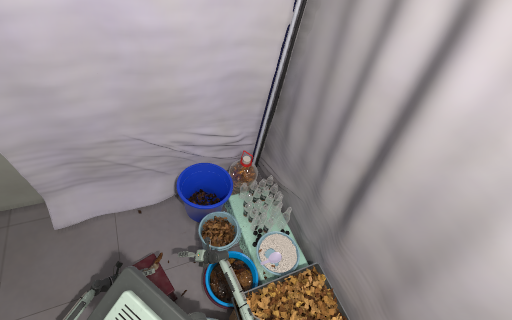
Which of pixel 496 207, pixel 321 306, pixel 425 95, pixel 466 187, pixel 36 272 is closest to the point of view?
pixel 496 207

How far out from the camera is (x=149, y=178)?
75.17 inches

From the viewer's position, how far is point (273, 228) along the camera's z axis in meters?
1.861

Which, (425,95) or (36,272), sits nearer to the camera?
(425,95)

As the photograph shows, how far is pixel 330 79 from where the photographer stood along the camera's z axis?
4.295ft

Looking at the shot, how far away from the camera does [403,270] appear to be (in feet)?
3.568

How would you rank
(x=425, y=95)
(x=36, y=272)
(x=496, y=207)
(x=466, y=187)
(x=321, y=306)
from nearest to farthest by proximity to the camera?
(x=496, y=207) < (x=466, y=187) < (x=425, y=95) < (x=321, y=306) < (x=36, y=272)

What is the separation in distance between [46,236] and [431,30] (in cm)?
228.5

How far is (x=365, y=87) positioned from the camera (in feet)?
3.617

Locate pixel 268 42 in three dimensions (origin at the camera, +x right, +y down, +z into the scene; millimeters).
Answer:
(69, -647, 1448)

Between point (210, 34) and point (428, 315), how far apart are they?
1.534 meters

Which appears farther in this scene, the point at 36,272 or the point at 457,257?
the point at 36,272

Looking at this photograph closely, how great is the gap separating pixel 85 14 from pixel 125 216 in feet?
4.264

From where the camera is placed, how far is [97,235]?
1751 millimetres

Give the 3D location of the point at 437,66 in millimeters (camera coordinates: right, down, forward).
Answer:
(579, -298, 839)

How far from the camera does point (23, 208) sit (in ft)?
5.825

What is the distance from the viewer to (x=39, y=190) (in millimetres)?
1579

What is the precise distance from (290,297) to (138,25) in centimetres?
156.0

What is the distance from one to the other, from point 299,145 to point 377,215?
68.9 cm

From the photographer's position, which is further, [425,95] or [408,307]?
[408,307]

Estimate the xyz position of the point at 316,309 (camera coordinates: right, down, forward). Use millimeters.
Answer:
(319, 788, 1387)

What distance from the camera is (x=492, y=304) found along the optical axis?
803 millimetres

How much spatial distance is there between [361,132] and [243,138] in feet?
3.263
